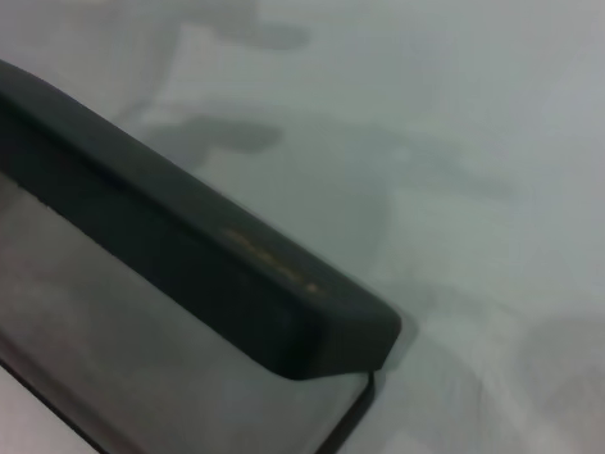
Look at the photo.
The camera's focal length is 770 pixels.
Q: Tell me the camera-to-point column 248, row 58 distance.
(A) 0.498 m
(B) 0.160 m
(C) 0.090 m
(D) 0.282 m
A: (D) 0.282 m
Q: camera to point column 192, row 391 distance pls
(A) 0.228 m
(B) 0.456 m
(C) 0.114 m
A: (A) 0.228 m
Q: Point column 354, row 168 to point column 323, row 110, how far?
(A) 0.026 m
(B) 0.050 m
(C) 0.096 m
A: (A) 0.026 m
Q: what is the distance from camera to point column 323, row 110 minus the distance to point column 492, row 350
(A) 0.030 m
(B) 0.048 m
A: (B) 0.048 m
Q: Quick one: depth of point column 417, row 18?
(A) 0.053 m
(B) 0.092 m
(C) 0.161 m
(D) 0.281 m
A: (D) 0.281 m
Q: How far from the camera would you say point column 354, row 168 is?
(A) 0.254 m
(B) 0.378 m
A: (A) 0.254 m
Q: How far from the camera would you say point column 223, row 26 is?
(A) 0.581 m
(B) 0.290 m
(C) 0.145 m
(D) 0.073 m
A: (B) 0.290 m
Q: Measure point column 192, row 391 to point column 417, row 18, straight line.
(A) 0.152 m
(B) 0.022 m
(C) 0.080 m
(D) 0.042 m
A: (A) 0.152 m
